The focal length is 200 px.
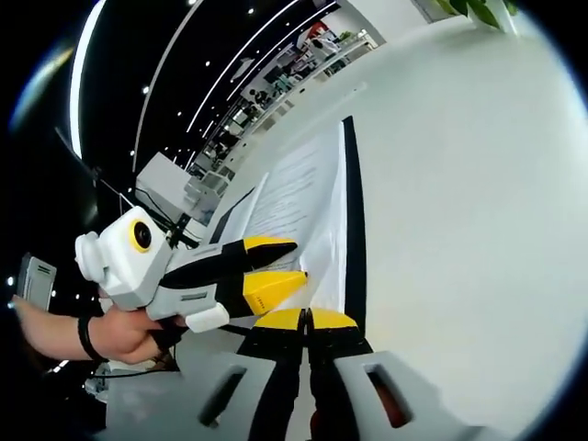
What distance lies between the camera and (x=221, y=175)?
10.378ft

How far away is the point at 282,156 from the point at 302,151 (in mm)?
124

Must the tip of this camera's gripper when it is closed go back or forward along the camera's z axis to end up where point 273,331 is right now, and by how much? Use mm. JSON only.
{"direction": "back", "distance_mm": 49}

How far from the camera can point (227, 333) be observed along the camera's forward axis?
0.199m

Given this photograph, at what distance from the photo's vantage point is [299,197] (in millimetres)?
229

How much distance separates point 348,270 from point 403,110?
199mm

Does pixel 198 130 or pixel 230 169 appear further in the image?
pixel 198 130

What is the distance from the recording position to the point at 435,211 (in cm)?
10.2

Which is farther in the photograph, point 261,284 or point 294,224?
point 294,224

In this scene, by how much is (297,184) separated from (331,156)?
5.8 cm

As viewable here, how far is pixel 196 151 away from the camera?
187.38 inches

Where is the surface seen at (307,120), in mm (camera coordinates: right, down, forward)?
(16, -285, 478)

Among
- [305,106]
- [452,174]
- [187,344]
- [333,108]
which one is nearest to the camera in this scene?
[452,174]

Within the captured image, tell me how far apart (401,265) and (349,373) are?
0.249 feet

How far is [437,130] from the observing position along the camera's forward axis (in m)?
0.128

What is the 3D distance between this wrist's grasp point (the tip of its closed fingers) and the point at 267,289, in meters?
0.032

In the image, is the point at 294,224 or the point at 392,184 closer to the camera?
the point at 392,184

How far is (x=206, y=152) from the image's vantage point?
182.23 inches

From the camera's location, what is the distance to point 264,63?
408.3 cm

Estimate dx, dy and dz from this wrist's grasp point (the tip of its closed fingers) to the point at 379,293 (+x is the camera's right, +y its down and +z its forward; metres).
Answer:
(0.043, -0.021, -0.021)

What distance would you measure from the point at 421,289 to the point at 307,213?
0.431ft

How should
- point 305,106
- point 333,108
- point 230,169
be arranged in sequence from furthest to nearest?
point 230,169 → point 305,106 → point 333,108

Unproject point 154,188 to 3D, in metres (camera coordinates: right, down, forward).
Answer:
(-3.401, -0.837, 3.509)

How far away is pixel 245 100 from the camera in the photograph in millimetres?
4540

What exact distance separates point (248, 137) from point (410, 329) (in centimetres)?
284.8

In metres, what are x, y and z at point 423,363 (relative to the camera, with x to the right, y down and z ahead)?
(0.059, 0.067, 0.062)

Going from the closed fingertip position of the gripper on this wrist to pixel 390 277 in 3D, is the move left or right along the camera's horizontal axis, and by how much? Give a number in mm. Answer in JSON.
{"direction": "right", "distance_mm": 49}
